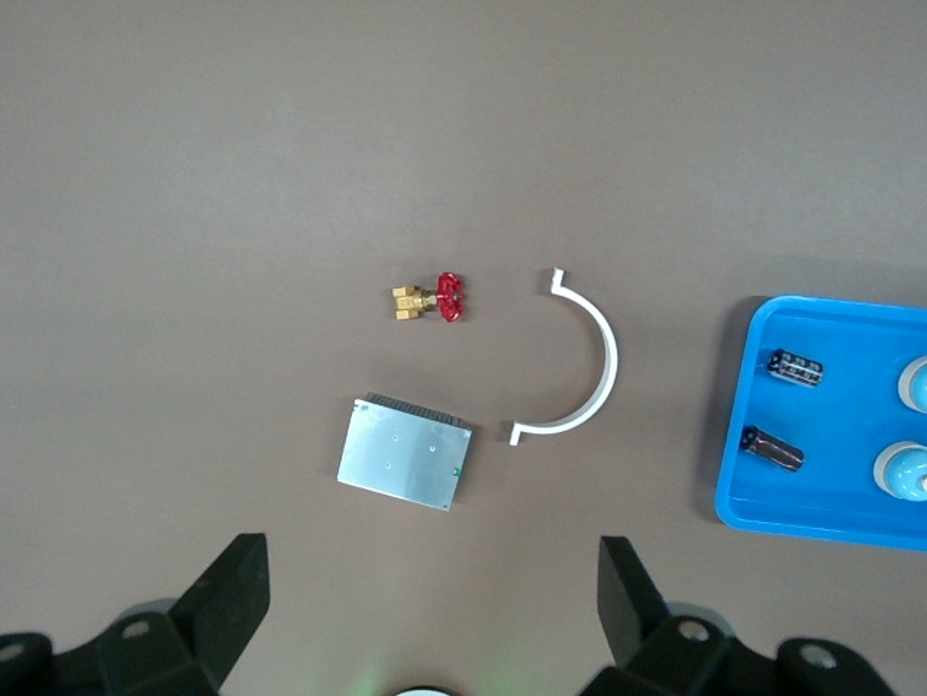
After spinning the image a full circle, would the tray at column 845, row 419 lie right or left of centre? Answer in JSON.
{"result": "right"}
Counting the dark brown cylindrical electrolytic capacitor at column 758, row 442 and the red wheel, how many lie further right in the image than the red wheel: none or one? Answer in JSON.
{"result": "one"}
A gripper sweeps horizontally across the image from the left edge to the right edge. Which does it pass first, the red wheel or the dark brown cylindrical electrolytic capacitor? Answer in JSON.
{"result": "the red wheel"}
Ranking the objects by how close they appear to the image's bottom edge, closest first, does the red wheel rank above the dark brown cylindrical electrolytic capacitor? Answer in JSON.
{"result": "no"}
